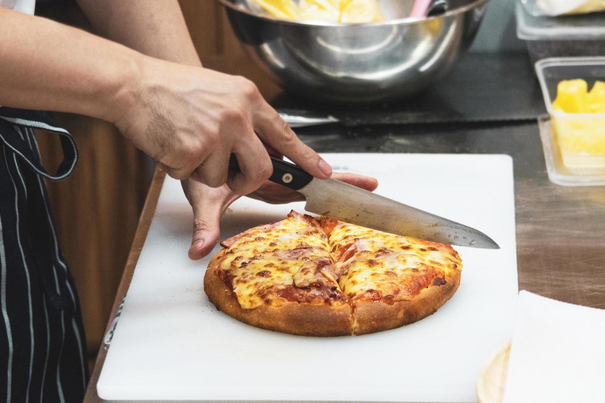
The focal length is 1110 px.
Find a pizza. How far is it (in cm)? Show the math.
Position in the image: (329, 278)
Opposite edges: (205, 276), (459, 278)
Size in pixels = sqrt((459 - 205)**2 + (278 - 276)**2) = 254 px
True size ~ 21.5 cm
Depth = focal length * true size / size in pixels = 1110 * 21.5 / 254 = 94.0 cm
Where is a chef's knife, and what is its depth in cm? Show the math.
Position in the image: (371, 208)
Opposite edges: (229, 161), (498, 248)
Size in pixels = sqrt((498 - 229)**2 + (248 - 161)**2) = 283 px
True size ~ 25.1 cm
Depth = focal length * true size / size in pixels = 1110 * 25.1 / 283 = 98.4 cm
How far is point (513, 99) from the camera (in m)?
1.335
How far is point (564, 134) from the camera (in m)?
1.131
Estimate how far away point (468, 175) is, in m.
1.140
